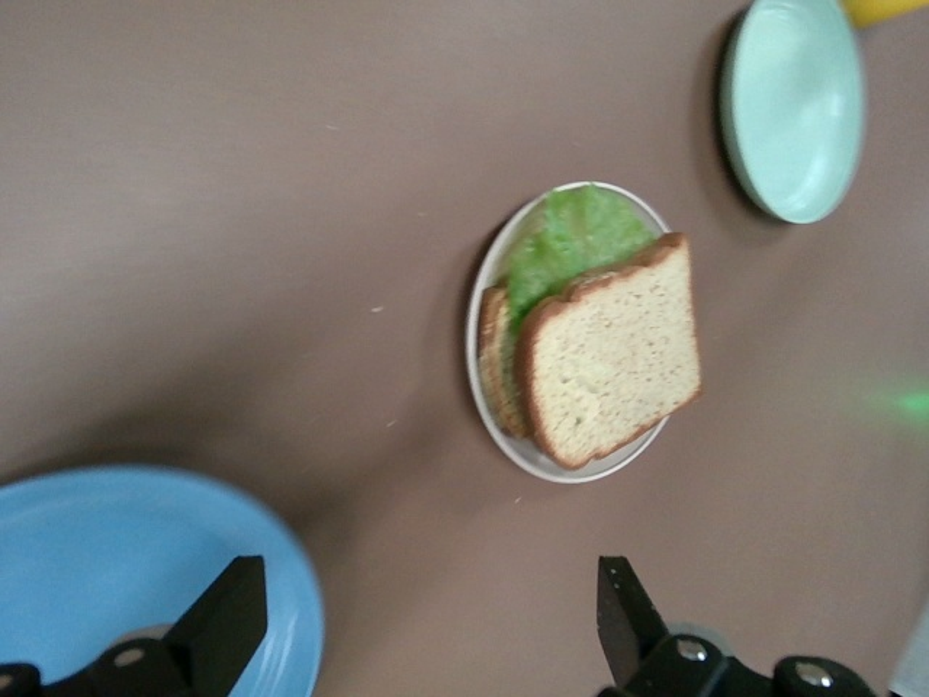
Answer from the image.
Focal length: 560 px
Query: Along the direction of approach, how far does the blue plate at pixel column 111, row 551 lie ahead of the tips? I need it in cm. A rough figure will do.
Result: Roughly 9 cm ahead of the tips.
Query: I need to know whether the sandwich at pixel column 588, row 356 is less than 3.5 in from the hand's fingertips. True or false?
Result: false
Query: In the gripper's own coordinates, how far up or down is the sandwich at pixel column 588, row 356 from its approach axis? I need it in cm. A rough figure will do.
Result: The up/down move of the end effector in its own frame that lines it up with the sandwich at pixel column 588, row 356 is 5 cm up.
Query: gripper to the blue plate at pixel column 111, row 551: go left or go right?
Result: The answer is left.
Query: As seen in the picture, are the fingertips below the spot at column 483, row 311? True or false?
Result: True.
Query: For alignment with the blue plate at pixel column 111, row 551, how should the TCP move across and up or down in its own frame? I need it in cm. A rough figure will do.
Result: You'd move 15 cm to the left and 4 cm down.
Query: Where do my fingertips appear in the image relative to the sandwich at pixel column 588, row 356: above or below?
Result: The fingertips appear below the sandwich at pixel column 588, row 356 in the image.
